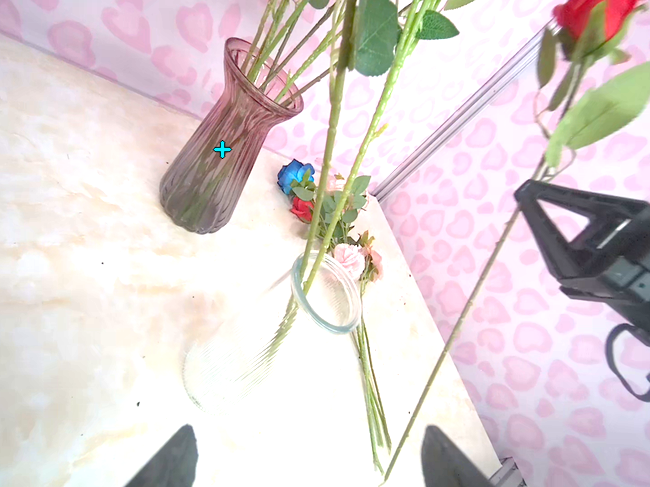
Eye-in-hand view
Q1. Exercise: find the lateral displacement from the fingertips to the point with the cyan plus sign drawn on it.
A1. 93 mm to the left to line up with the point with the cyan plus sign drawn on it.

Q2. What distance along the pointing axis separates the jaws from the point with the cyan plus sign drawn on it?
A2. About 313 mm.

